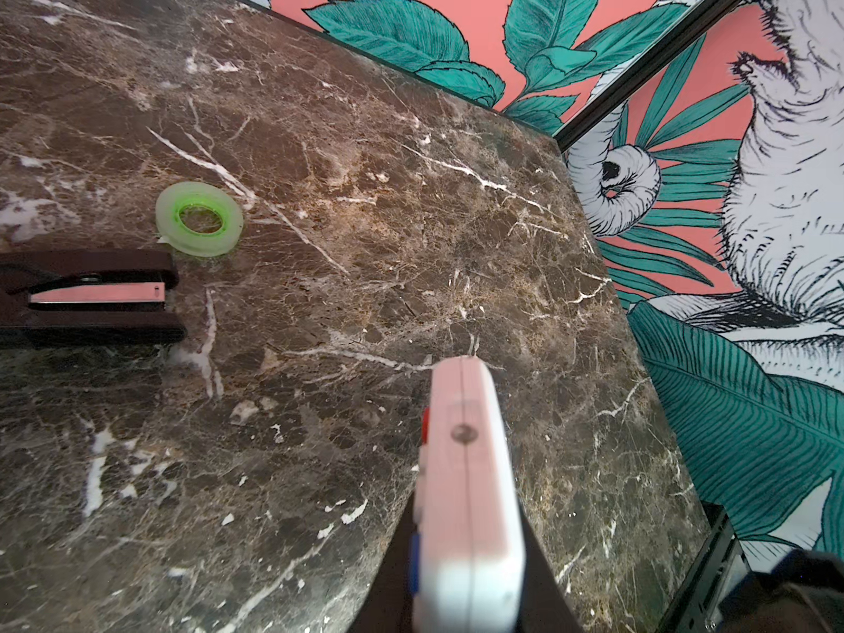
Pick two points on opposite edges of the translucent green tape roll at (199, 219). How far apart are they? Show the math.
Real span ≈ 5.2 cm
Edges: (185, 252), (210, 185)
Apparent span = √((210 - 185)² + (252 - 185)²) = 72 px
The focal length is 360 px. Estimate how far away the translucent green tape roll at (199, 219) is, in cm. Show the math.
Depth = focal length · real span / apparent span = 360 · 5.2 / 72 = 26.0 cm
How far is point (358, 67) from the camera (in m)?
0.43
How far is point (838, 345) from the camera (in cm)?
50.5
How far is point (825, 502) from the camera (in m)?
0.53
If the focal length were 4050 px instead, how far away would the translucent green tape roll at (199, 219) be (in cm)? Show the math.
Depth = focal length · real span / apparent span = 4050 · 5.2 / 72 = 292.5 cm
